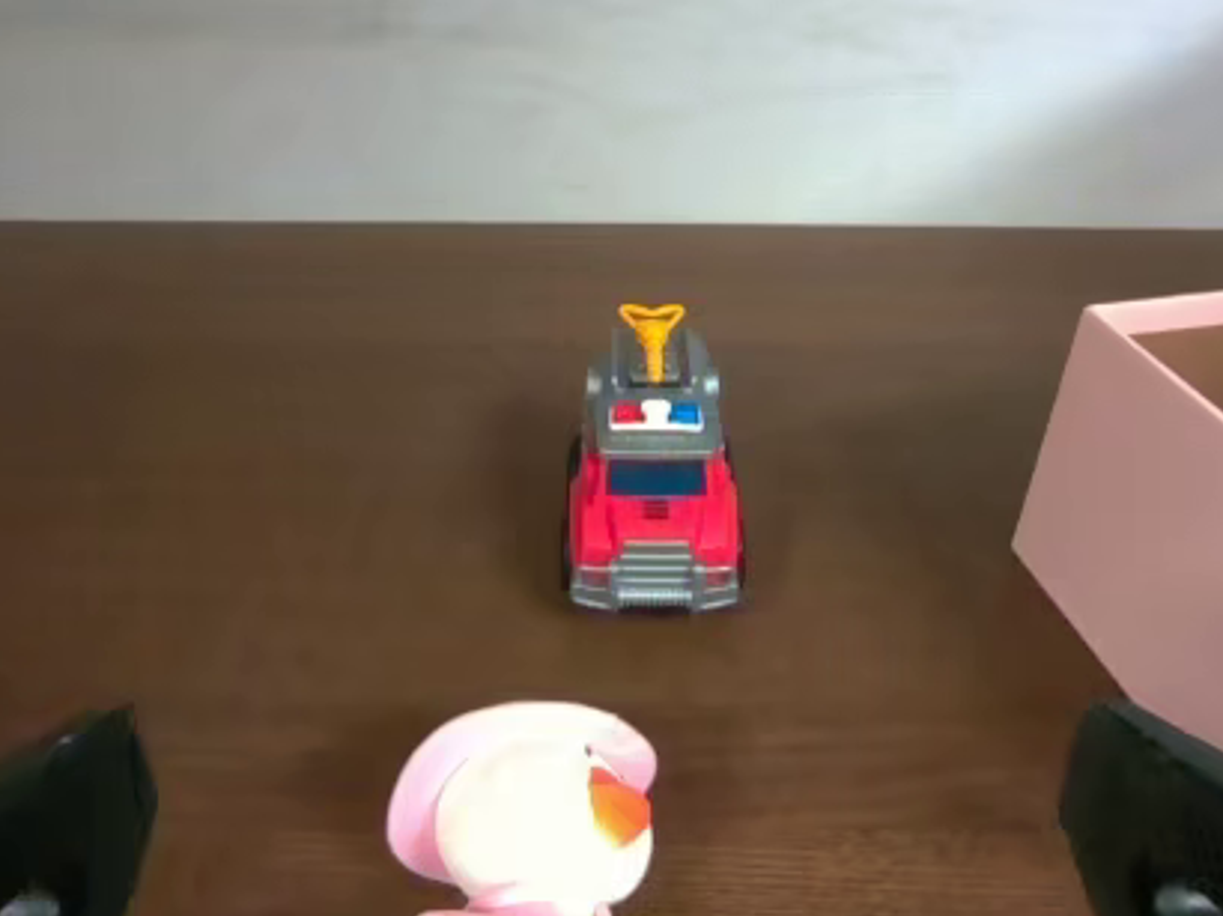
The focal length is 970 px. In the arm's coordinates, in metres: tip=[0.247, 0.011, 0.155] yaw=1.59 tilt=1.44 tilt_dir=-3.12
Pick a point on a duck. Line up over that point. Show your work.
Duck: at (523, 807)
Where the gripper would land: below the picture
Gap right in the picture ≈ -0.021 m
Gap up in the picture ≈ 0.077 m
Picture right, in the arm's axes = (cos(yaw), sin(yaw)) = (cos(1.59), sin(1.59)) = (-0.019, 1.000)
Picture up, in the arm's axes = (-sin(yaw), cos(yaw)) = (-1.000, -0.019)
Move = gap right × picture right + gap up × picture up = -0.021 × (-0.019, 1.000) + 0.077 × (-1.000, -0.019) = (-0.077, -0.022) m
Goal = tip + move = (0.247, 0.011) + (-0.077, -0.022) = (0.170, -0.011) m
Length of the move = √((-0.077)² + (-0.022)²) = 0.080 m
Already lined up (within 0.02 m)? 0.080 ≥ 0.02, so no
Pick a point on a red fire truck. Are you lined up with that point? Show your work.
Red fire truck: at (657, 484)
Where the gripper would land: below the picture
Gap right in the picture ≈ 0.015 m
Gap up in the picture ≈ 0.194 m
Picture right, in the arm's axes = (cos(yaw), sin(yaw)) = (cos(1.59), sin(1.59)) = (-0.019, 1.000)
Picture up, in the arm's axes = (-sin(yaw), cos(yaw)) = (-1.000, -0.019)
Move = gap right × picture right + gap up × picture up = 0.015 × (-0.019, 1.000) + 0.194 × (-1.000, -0.019) = (-0.194, 0.011) m
Goal = tip + move = (0.247, 0.011) + (-0.194, 0.011) = (0.053, 0.022) m
Length of the move = √((-0.194)² + 0.011²) = 0.194 m
Lined up (within 0.02 m)? 0.194 ≥ 0.02, so no
